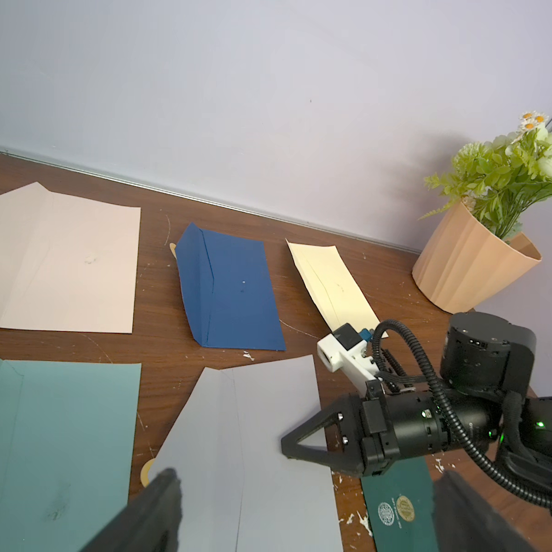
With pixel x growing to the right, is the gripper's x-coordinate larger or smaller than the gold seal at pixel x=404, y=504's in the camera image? smaller
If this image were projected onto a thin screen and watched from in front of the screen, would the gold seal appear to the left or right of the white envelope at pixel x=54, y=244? right
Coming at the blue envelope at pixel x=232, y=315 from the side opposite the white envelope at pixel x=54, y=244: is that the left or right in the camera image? right
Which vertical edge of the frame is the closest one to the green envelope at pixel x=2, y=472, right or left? left
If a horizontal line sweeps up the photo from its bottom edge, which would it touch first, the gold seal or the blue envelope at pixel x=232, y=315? the gold seal
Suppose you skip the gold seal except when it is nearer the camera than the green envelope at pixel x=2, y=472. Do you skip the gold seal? yes
